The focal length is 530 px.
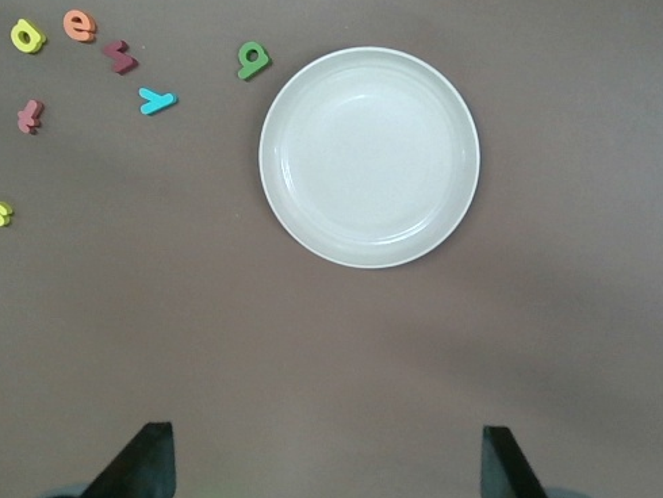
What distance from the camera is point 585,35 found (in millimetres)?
433

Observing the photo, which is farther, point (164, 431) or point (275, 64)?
point (275, 64)

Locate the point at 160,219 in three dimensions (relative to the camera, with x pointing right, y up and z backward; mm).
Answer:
(-172, 29, -541)

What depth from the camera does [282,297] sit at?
0.545 meters

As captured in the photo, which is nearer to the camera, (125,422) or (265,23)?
(265,23)

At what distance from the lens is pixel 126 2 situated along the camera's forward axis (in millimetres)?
482

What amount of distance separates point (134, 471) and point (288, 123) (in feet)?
1.285

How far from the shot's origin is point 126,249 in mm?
556

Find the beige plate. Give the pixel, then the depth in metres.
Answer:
(370,159), 0.485 metres

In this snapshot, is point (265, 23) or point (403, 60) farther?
point (265, 23)

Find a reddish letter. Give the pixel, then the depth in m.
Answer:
(31, 118), 0.519 m

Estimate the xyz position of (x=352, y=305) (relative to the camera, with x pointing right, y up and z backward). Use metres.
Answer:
(0.022, -0.057, -0.536)

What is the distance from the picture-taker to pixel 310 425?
58.4 centimetres

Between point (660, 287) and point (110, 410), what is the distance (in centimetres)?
60.6

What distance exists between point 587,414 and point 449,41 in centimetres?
40.3

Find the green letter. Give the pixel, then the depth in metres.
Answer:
(252, 58), 0.480 metres

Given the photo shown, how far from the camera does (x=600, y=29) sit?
1.411ft

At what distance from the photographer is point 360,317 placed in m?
0.538

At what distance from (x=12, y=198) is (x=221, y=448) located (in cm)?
35.0

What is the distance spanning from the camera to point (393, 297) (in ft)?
1.728
